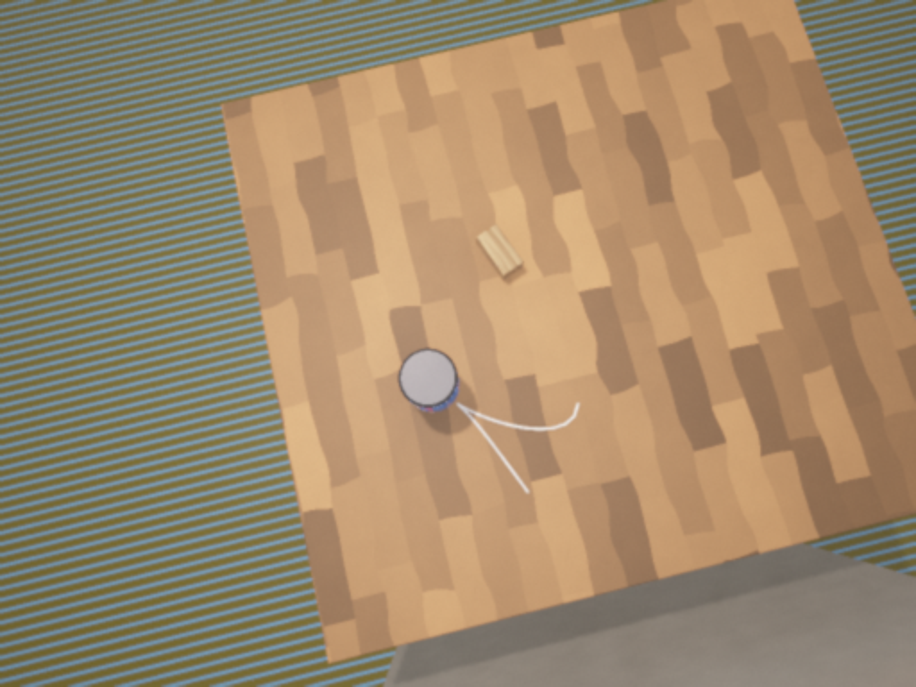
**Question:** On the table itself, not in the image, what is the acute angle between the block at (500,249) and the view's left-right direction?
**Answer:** 56°

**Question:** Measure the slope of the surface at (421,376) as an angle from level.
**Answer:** 0°

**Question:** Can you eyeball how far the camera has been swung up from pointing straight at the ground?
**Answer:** 10°

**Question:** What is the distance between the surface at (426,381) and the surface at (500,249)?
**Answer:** 23 centimeters

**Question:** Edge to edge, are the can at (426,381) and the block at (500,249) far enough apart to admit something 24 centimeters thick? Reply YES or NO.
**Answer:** NO

